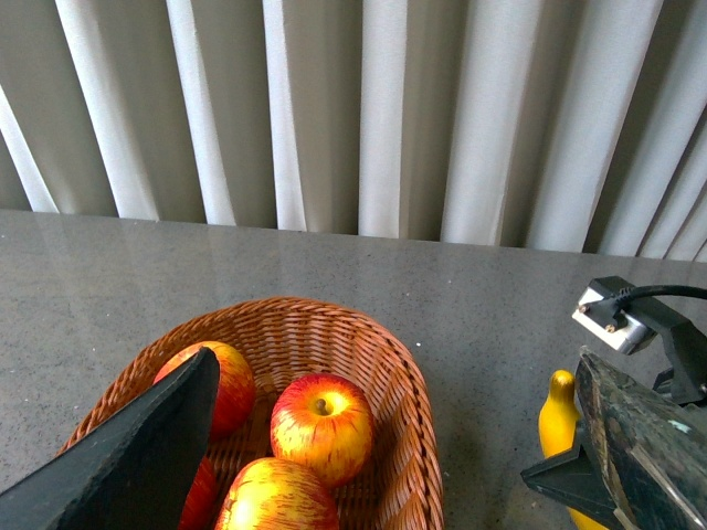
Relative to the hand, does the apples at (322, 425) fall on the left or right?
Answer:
Left.
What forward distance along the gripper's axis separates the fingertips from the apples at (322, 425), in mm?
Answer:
115 mm.
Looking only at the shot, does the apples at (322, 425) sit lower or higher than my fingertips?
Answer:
Lower.
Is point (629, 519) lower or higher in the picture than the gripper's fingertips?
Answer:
Lower.
